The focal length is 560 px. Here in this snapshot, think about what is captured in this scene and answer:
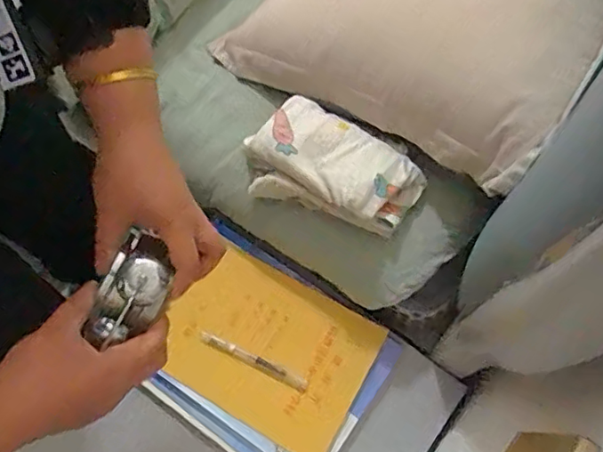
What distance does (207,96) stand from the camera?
70.1 centimetres

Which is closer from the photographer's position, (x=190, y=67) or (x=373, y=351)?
(x=373, y=351)

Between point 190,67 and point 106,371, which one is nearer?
point 106,371

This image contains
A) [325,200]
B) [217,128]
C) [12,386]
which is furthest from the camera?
[217,128]

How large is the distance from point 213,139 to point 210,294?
19.0 centimetres

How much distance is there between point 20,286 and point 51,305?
3.2cm

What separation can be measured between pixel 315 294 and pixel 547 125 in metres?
0.323

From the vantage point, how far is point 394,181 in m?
0.603

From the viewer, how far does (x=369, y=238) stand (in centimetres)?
62.6

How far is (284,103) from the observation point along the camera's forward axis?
0.653 metres

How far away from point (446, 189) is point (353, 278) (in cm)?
14.3

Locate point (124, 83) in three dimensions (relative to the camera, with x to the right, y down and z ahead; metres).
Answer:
(-0.124, -0.100, 0.393)

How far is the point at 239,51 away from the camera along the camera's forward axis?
716 millimetres

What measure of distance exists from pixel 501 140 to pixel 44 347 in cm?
44.5

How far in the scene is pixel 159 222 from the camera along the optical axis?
1.355 feet

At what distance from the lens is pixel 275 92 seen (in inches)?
27.11

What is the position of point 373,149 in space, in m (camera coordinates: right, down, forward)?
(0.079, -0.085, 0.623)

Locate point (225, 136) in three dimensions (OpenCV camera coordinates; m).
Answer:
(-0.091, -0.107, 0.674)

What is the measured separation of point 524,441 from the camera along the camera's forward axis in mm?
357

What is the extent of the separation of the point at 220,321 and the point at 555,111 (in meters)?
0.434

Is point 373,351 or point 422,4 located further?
point 422,4

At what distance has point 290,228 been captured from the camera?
657mm

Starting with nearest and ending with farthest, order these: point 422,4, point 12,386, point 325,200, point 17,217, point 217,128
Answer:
point 12,386 < point 17,217 < point 325,200 < point 217,128 < point 422,4
